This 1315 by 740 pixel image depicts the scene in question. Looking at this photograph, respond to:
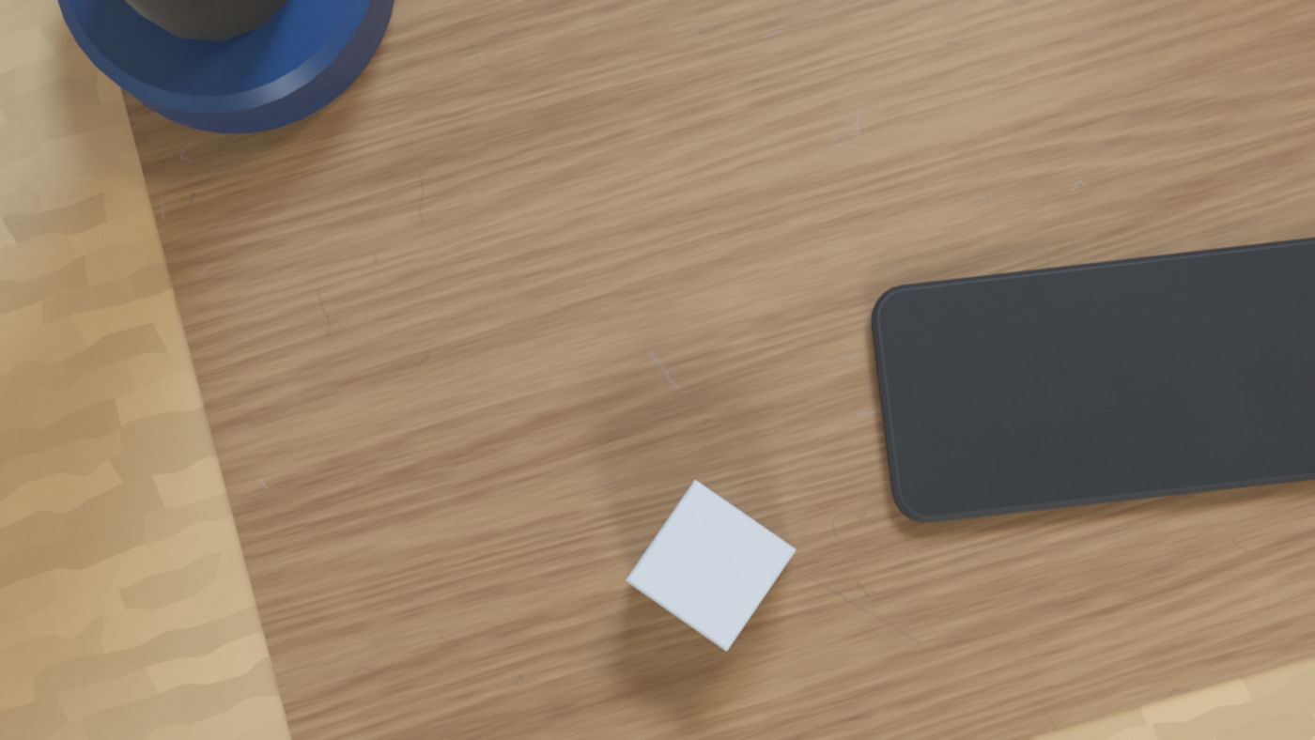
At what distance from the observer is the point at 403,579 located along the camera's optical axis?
55.9cm

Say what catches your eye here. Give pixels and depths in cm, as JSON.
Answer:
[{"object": "block", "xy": [710, 565], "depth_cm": 52.2}]

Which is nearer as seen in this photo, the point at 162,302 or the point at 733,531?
the point at 733,531

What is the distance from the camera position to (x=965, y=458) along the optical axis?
54.7 cm

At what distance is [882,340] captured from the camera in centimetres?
55.2

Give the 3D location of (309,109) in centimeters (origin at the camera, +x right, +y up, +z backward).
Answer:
(-10.5, 7.8, -56.4)

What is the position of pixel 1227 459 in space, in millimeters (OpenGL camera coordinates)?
(165, -26, -544)

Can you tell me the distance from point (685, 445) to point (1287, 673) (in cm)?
18.8

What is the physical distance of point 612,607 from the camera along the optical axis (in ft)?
1.823

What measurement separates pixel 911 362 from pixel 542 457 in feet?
0.370

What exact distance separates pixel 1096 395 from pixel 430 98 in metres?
0.218

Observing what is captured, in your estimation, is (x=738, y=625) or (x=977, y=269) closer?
(x=738, y=625)

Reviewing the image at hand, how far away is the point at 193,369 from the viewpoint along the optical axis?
56.8 centimetres

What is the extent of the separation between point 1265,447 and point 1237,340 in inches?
1.26

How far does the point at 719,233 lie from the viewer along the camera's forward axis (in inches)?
22.24

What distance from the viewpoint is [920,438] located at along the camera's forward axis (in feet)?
1.799

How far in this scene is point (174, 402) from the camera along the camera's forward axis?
56.8 cm
